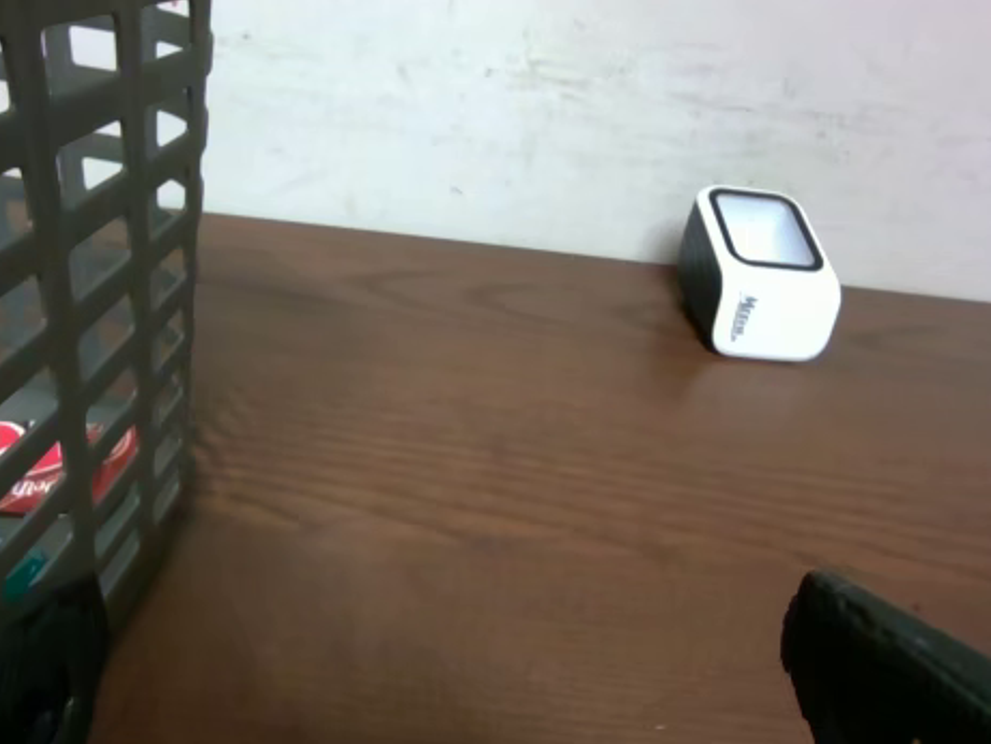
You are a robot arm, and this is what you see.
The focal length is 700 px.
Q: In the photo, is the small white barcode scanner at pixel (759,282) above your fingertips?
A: yes
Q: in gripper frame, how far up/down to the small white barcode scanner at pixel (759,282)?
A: down: 8.7 cm
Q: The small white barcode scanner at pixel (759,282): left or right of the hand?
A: right
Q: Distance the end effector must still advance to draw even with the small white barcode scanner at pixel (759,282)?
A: 37.6 cm
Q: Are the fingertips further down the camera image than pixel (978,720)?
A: no
